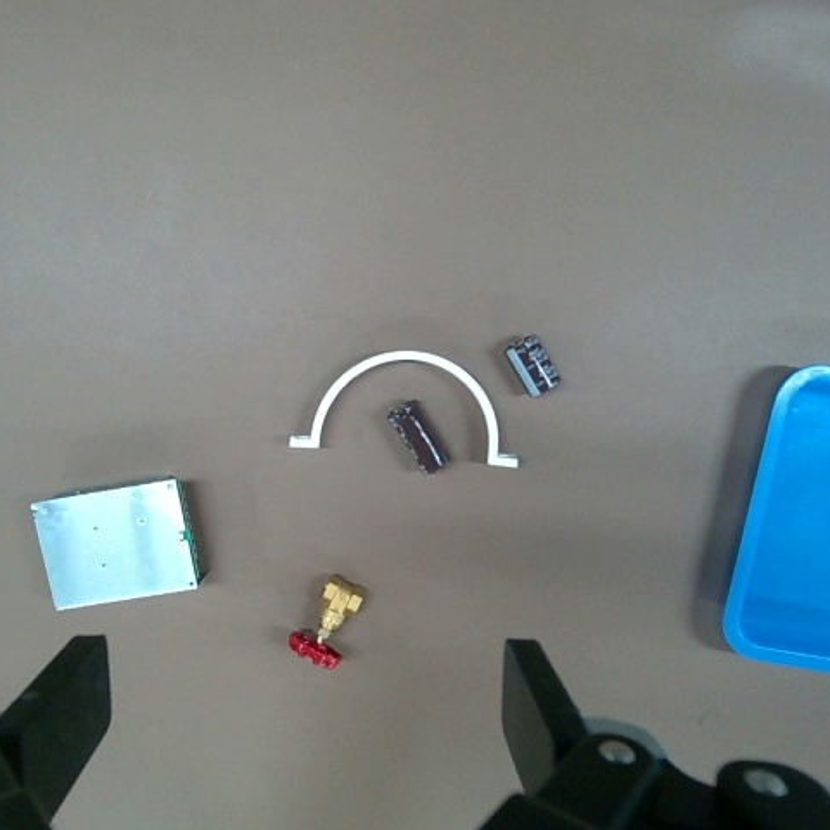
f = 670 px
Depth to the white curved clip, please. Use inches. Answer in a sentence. The camera's distance to the white curved clip comes out to 23 inches.
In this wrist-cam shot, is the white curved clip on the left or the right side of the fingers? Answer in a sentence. To bring the tool in line with the white curved clip, nudge it left.
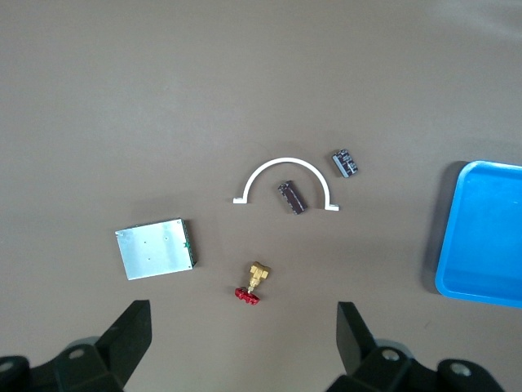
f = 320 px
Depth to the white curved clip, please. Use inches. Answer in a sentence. The camera's distance to the white curved clip comes out to 23 inches.
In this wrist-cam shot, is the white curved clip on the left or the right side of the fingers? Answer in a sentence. To bring the tool in line with the white curved clip, nudge it left.
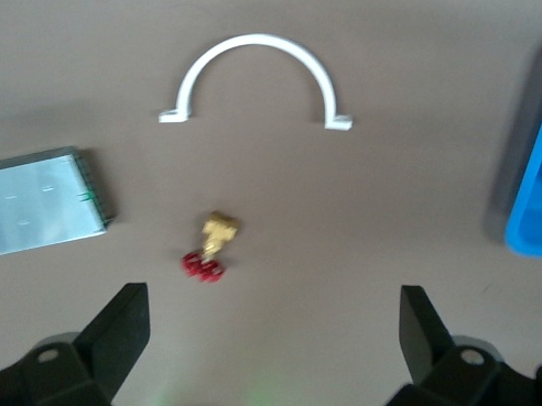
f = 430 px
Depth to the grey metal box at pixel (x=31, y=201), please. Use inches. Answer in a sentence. The camera's distance to the grey metal box comes out to 18 inches.
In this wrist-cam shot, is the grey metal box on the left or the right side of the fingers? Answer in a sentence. To bring the tool in line with the grey metal box, nudge it left.
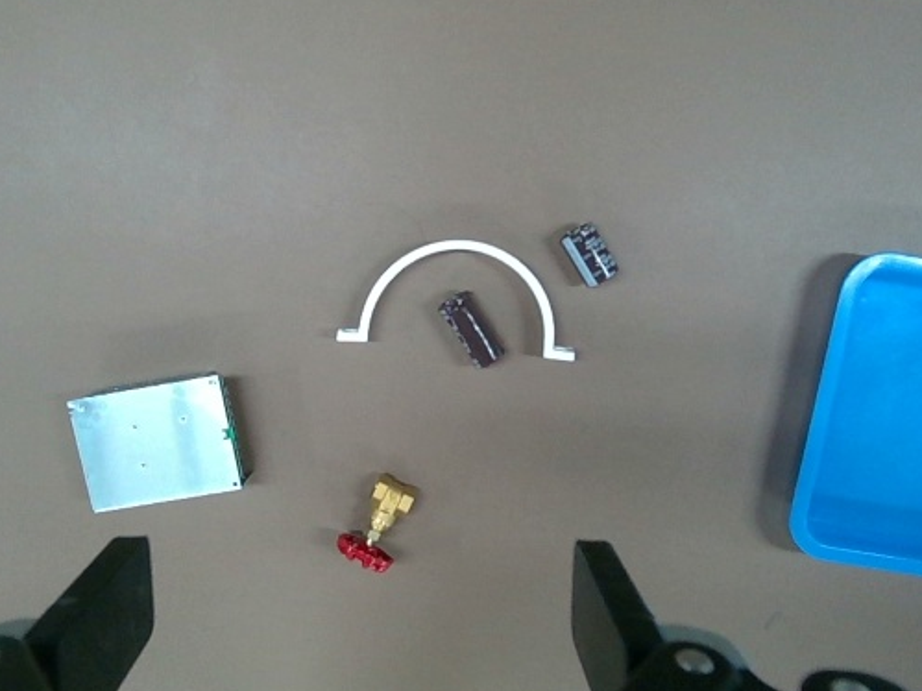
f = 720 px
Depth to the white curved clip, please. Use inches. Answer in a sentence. The camera's distance to the white curved clip comes out to 23 inches.
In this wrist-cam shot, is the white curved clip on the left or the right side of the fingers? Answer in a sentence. To bring the tool in line with the white curved clip, nudge it left.
